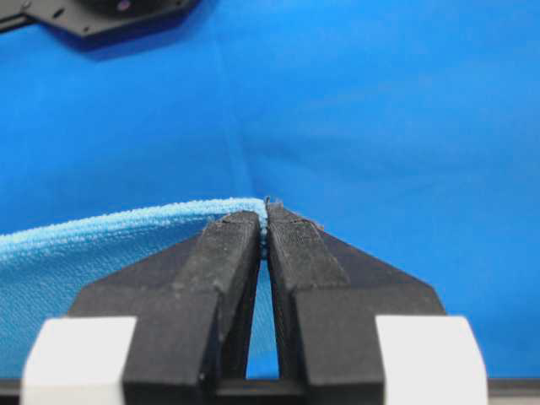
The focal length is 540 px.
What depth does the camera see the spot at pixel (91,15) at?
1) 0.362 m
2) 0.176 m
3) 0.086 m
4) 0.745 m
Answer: 1
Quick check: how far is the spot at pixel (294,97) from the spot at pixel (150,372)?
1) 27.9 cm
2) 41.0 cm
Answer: 1
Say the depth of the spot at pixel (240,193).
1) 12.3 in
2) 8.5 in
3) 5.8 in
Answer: 1
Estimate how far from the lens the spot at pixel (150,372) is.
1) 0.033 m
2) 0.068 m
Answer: 2
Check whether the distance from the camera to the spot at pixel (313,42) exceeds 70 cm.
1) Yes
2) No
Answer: 2
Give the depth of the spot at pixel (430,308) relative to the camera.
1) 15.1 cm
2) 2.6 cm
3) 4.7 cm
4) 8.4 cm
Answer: 4
